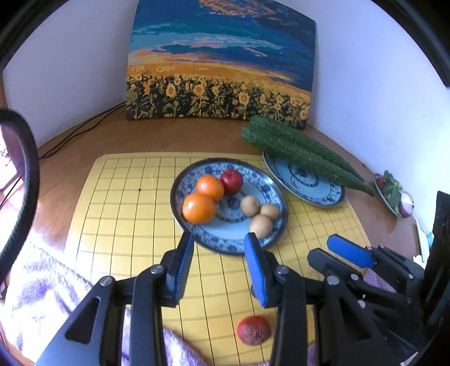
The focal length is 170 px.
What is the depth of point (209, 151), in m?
0.294
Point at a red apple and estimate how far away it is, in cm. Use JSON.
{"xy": [231, 182], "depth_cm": 20.7}
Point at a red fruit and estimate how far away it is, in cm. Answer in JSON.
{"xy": [254, 330], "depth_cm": 10.5}
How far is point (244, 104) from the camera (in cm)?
37.9
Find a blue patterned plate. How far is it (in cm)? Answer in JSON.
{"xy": [225, 245], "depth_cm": 17.5}
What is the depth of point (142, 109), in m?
0.326
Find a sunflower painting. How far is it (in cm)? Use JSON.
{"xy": [219, 62], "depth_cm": 31.1}
